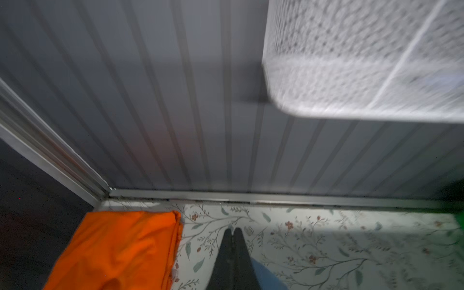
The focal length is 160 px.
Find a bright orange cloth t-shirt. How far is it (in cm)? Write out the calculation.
Position in the image: (119, 252)
Edge pixels: (64, 250), (176, 250)
Apparent size = 176 - 64 = 112 px
Actual size ~ 22.9 cm
Depth = focal length * actual size / apparent size = 160 * 22.9 / 112 = 32.7 cm
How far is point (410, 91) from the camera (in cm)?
10.6
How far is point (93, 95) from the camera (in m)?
0.271
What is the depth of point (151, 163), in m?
0.398
